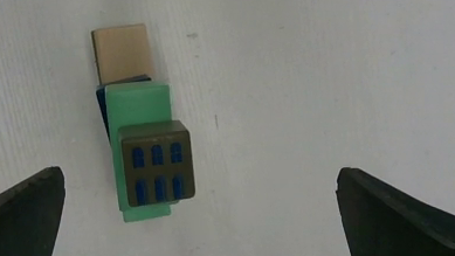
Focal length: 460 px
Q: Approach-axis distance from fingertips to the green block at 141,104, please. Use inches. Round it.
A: approx. 2 in
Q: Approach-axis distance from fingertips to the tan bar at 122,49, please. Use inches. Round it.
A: approx. 4 in
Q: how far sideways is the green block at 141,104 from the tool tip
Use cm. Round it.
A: 3 cm to the left
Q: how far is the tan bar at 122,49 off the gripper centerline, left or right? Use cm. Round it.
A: 5 cm to the left
